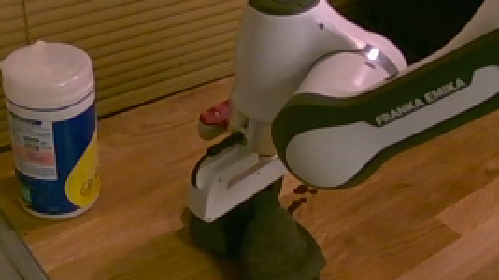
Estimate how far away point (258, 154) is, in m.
0.823
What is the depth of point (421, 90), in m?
0.605
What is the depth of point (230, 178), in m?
0.810
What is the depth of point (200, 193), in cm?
81.5
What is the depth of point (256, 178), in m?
0.850
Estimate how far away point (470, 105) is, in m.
0.601
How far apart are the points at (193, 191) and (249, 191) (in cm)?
6.8
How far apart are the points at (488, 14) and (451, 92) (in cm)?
6.8
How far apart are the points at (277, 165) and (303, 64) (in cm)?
17.2
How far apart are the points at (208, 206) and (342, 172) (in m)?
0.204
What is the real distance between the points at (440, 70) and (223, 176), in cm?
29.2
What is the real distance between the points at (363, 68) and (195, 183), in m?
0.237
